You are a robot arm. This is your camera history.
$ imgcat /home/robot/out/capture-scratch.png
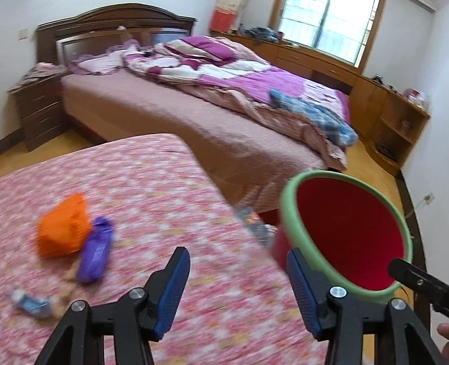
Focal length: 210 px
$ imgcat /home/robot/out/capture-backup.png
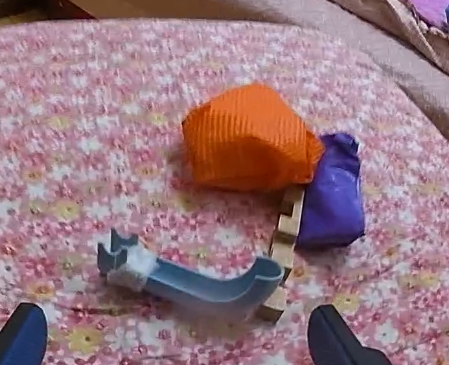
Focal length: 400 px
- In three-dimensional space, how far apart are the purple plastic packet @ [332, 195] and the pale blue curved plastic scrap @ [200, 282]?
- A straight line from the purple plastic packet @ [332, 195] to the pale blue curved plastic scrap @ [200, 282] would be 8.6 cm long.
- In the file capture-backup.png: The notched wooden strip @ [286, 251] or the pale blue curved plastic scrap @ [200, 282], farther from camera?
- When the notched wooden strip @ [286, 251] and the pale blue curved plastic scrap @ [200, 282] are compared by camera distance, the farther is the notched wooden strip.
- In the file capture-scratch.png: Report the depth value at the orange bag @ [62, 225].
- As far as I can tell, the orange bag @ [62, 225] is 17.0 cm from the camera.
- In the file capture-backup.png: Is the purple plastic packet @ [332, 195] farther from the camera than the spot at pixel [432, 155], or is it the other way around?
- Of the purple plastic packet @ [332, 195] and the spot at pixel [432, 155], the one sitting further away is the spot at pixel [432, 155].
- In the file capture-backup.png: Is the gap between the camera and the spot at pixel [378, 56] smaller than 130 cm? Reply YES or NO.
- YES
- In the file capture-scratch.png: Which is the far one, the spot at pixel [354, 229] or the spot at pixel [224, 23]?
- In terms of distance to the camera, between the spot at pixel [354, 229] and the spot at pixel [224, 23] the larger belongs to the spot at pixel [224, 23].
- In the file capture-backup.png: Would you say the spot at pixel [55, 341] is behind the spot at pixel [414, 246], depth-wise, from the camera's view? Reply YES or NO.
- NO
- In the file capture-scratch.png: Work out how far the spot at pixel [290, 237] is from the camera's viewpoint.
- From the lens, the spot at pixel [290, 237] is about 23.8 cm away.
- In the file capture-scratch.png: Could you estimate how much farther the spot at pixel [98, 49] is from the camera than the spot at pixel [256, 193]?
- From the camera, the spot at pixel [98, 49] is more distant than the spot at pixel [256, 193] by 72.7 cm.
